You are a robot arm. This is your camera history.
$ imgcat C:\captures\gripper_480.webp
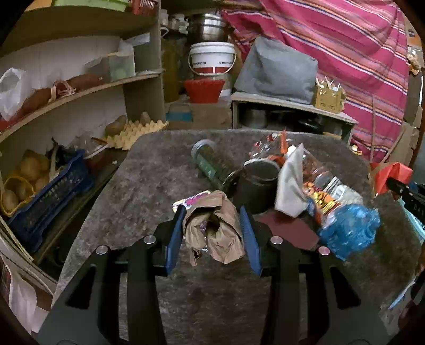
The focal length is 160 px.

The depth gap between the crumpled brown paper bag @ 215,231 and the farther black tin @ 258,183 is 10.5 centimetres.
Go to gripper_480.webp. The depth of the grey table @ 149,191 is 29.1 centimetres.
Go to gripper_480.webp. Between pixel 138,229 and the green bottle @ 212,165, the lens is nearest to pixel 138,229.
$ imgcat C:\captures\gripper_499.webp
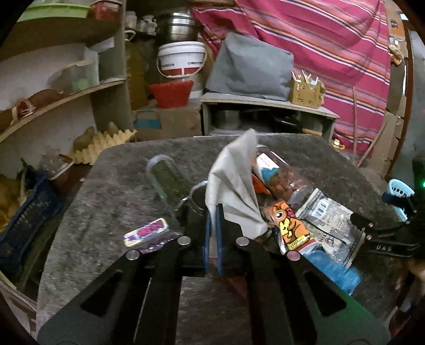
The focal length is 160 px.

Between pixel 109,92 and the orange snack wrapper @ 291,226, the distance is 87.5 centimetres.
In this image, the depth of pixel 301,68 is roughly 89.0 centimetres.
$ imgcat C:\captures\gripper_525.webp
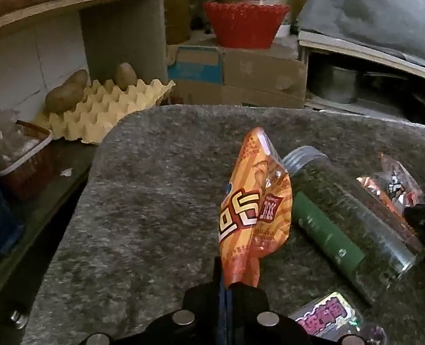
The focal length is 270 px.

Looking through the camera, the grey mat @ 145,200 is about 24.6 centimetres away.
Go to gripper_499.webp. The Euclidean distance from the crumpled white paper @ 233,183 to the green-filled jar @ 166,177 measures 15.0 centimetres.
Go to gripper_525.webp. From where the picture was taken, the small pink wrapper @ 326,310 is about 14.9 centimetres away.
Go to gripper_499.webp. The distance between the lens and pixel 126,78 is 59.1 centimetres.
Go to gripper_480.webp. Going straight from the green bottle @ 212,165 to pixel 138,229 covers 16.6 centimetres.
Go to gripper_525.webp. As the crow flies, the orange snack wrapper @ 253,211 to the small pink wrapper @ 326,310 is 10.0 centimetres.
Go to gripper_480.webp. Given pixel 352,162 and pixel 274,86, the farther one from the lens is pixel 274,86.
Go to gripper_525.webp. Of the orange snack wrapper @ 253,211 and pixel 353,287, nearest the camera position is the orange snack wrapper @ 253,211.
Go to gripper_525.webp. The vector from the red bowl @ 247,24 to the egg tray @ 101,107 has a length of 40.8 centimetres.
